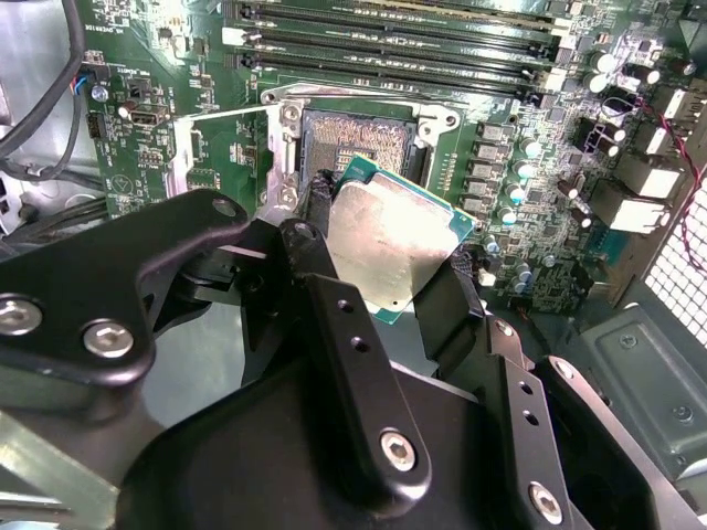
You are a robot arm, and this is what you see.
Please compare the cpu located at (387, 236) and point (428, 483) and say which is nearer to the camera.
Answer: point (428, 483)
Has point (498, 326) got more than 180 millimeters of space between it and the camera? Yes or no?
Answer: no
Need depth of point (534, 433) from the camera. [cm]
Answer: 8.2 centimeters
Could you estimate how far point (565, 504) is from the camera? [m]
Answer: 0.069 meters
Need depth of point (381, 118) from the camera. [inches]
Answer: 8.9 inches
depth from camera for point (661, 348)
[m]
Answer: 0.209 meters
